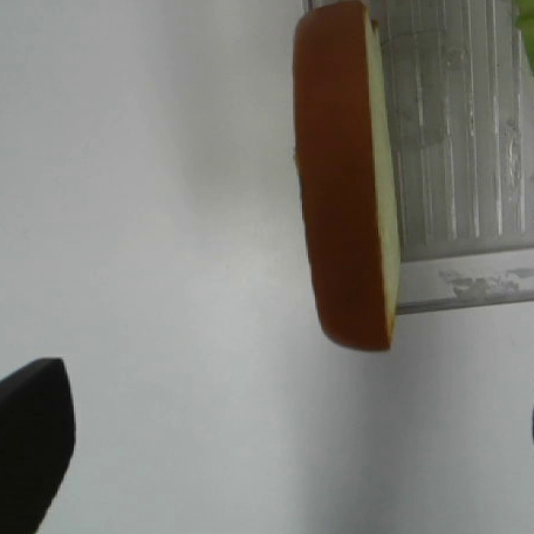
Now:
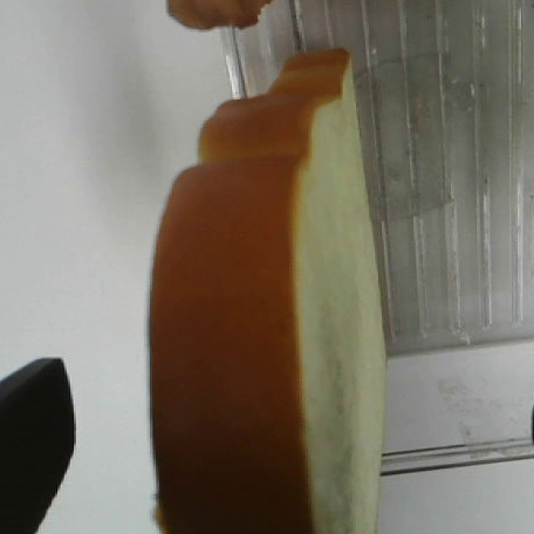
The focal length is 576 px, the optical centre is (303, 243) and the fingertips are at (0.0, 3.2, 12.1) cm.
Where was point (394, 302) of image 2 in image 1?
[405, 216]
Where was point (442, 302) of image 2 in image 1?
[441, 218]
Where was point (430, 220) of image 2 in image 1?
[433, 152]
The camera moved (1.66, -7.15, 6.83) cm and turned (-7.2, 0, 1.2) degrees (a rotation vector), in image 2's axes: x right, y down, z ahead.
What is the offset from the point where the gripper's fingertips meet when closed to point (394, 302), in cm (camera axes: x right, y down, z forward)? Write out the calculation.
In image 1: (405, 216)
Lens distortion: small
Corrected for the turn = (405, 216) rotated by (7.2, 0, -1.2) degrees = (405, 140)
Parallax in y = 140 - 302 = -162 px
Pixels from centre = 140 - 243 = -103 px
Depth = (focal length * move down - pixels from centre * move ahead) / parallax = (576 * (-7.15) - (-103) * 6.83) / (-162) = (-4118.4 - (-703.49)) / (-162) = -3414.91 / (-162) = 21.1 cm
Right of the camera = (x - centre x) * depth / focal length = (394 - 303) * 21.1 / 576 = 3.3 cm
Down from the camera = (y - centre y) * depth / focal length = (302 - 243) * 21.1 / 576 = 2.2 cm
From the fingertips = (right, down, depth) - fingertips = (3.3, 2.2, 21.1) - (0.0, 3.2, 12.1) = (3.3, -1.0, 9.0) cm
If I closed now, would that point be between the fingertips? no
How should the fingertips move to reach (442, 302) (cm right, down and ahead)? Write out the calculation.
In image 1: (441, 218)
Lens distortion: small
Corrected for the turn = (441, 218) rotated by (7.2, 0, -1.2) degrees = (442, 142)
Parallax in y = 142 - 302 = -160 px
Pixels from centre = 142 - 243 = -101 px
Depth = (focal length * move down - pixels from centre * move ahead) / parallax = (576 * (-7.15) - (-101) * 6.83) / (-160) = (-4118.4 - (-689.83)) / (-160) = -3428.57 / (-160) = 21.4 cm
Right of the camera = (x - centre x) * depth / focal length = (442 - 303) * 21.4 / 576 = 5.2 cm
Down from the camera = (y - centre y) * depth / focal length = (302 - 243) * 21.4 / 576 = 2.2 cm
From the fingertips = (right, down, depth) - fingertips = (5.2, 2.2, 21.4) - (0.0, 3.2, 12.1) = (5.2, -1.0, 9.3) cm
If I closed now, would that point be between the fingertips? no
